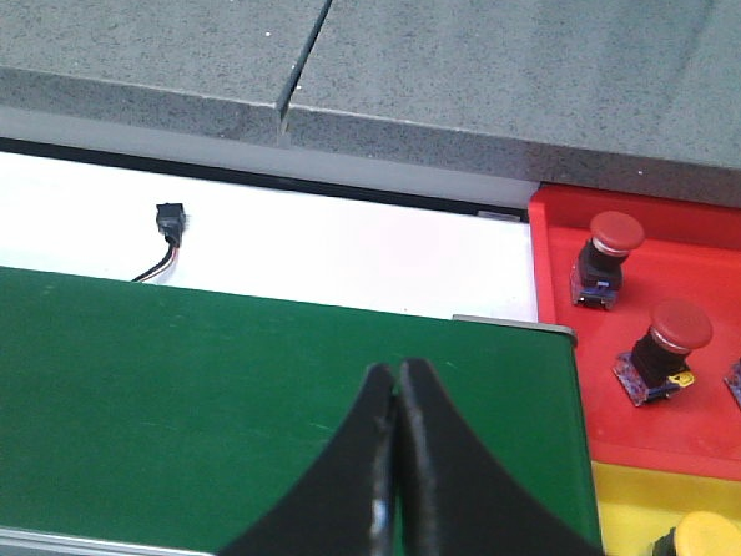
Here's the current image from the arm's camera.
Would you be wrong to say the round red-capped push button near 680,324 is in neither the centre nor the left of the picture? no
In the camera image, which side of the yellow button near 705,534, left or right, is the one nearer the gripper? left
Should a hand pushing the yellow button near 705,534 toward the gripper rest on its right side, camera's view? yes
